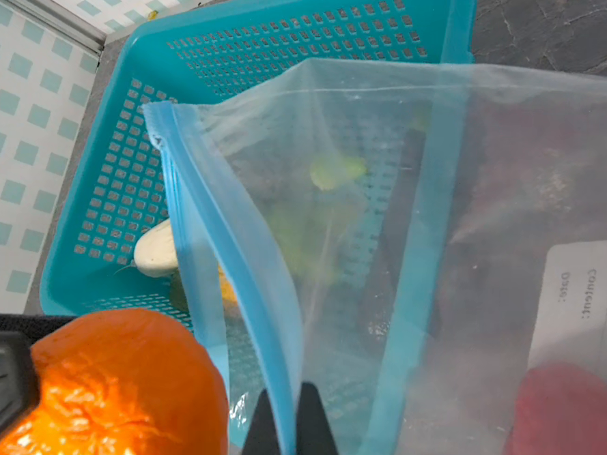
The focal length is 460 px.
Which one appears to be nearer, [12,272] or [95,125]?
[95,125]

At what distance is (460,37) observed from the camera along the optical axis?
22.4 cm

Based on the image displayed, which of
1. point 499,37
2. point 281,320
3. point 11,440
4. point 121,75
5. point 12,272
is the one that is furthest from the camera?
point 12,272

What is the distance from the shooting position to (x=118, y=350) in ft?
0.360

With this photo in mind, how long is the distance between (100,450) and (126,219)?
381 mm

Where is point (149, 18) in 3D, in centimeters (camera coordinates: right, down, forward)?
(-24.4, -31.0, 67.9)

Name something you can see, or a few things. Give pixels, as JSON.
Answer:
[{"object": "bag", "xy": [569, 162]}]

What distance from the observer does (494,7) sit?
32.7cm

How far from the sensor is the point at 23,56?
2.260 feet

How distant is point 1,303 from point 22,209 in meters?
0.133

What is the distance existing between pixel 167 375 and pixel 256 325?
40mm

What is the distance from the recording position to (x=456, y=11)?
0.228 meters

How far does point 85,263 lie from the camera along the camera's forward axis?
1.408ft

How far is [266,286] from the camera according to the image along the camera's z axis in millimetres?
86

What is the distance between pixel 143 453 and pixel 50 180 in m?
0.752

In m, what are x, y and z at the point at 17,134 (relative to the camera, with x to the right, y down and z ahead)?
(-0.448, -0.139, 0.692)

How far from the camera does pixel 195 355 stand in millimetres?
118

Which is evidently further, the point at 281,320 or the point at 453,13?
the point at 453,13
